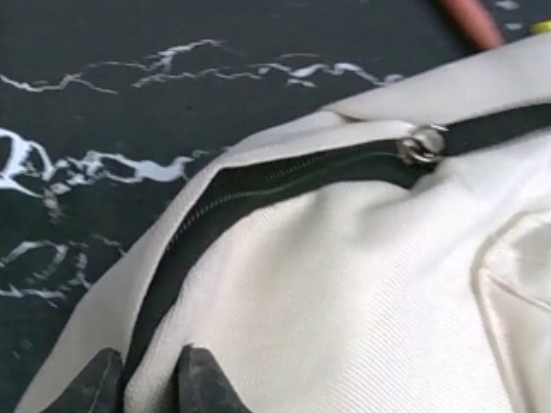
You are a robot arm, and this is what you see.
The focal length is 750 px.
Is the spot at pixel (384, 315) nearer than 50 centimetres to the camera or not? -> Yes
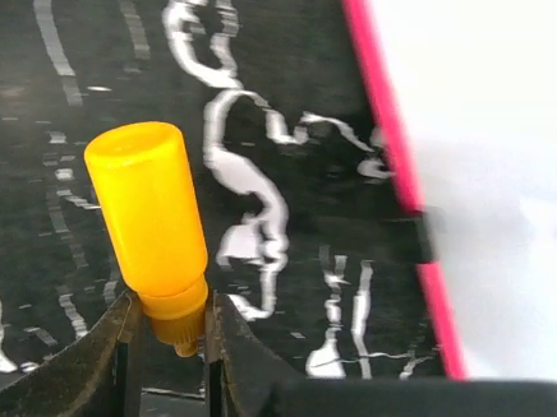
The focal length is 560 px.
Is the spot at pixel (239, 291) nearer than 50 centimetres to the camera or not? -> Yes
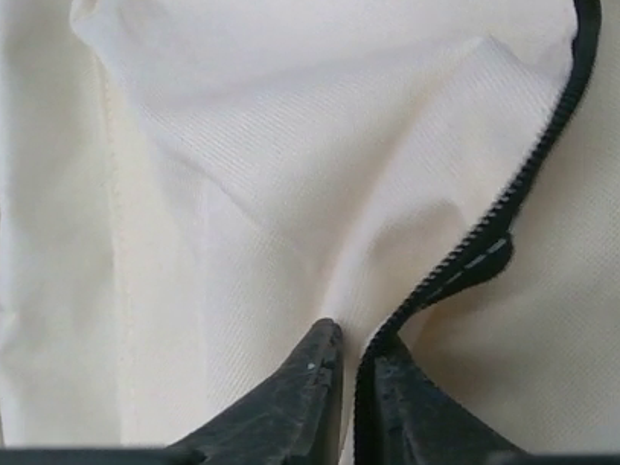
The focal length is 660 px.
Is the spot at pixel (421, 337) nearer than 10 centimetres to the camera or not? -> No
